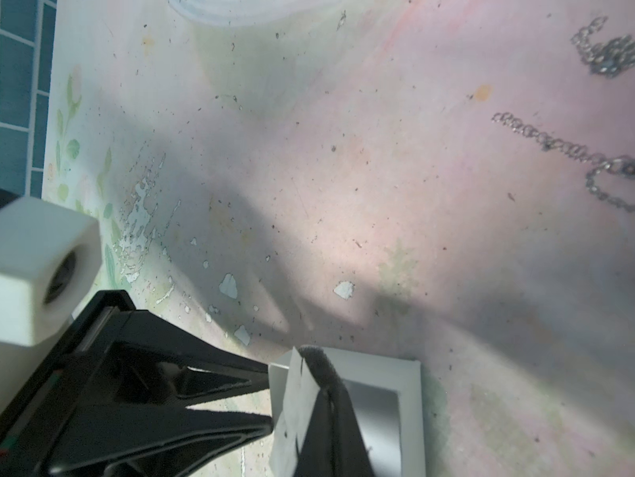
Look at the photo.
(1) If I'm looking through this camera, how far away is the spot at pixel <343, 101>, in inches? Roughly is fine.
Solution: The camera is 6 in from the spot at pixel <343, 101>.
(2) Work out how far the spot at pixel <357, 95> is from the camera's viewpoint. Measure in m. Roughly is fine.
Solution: 0.14 m.
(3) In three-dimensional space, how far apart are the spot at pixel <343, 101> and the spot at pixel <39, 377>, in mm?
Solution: roughly 175 mm
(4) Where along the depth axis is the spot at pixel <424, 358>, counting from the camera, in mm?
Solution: It's 127 mm away.
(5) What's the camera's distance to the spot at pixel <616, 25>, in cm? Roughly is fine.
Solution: 9 cm or so.
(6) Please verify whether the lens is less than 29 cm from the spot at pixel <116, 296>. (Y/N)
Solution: Y
